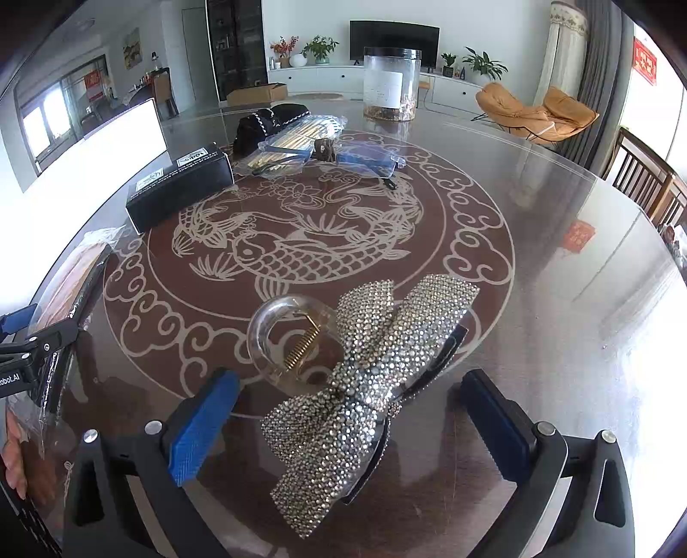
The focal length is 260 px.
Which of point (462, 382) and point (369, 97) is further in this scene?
point (369, 97)

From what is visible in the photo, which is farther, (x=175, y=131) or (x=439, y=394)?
(x=175, y=131)

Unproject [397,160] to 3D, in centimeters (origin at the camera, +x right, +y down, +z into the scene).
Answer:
(4.2, -11.2, 19.9)

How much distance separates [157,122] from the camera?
27.2 centimetres

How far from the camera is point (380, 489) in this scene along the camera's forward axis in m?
0.086

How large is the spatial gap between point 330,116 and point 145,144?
29.5 centimetres

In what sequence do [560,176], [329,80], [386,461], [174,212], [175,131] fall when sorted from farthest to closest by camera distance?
[329,80]
[175,131]
[560,176]
[174,212]
[386,461]

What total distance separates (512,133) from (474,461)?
74.69 inches

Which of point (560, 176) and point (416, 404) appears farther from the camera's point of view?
point (560, 176)

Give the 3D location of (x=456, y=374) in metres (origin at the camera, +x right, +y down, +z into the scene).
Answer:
(0.052, 0.038, 0.116)

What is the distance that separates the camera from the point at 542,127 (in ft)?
3.381

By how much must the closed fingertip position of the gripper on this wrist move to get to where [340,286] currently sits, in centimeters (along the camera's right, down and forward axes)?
(-0.5, -4.1, 1.7)

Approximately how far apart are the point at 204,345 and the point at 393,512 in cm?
12.1

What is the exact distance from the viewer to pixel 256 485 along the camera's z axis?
8.5cm

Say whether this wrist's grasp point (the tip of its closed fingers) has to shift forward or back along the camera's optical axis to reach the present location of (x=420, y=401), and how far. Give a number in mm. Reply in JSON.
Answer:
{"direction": "back", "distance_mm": 21}

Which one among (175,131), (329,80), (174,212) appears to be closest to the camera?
(174,212)

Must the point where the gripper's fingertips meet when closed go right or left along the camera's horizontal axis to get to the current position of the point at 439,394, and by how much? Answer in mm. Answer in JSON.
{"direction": "right", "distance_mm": 41}

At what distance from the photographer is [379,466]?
92mm

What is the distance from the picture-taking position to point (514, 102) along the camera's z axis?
127.9cm

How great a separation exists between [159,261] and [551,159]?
0.569 metres

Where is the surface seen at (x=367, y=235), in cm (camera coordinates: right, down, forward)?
(1.3, -3.9, 17.1)

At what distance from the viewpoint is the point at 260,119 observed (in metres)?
0.236

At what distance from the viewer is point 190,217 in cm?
19.1

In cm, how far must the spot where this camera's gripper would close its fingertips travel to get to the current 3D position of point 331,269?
5.7

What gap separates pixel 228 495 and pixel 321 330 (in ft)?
0.303

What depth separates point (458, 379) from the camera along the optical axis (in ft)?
0.375

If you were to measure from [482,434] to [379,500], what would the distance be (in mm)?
49
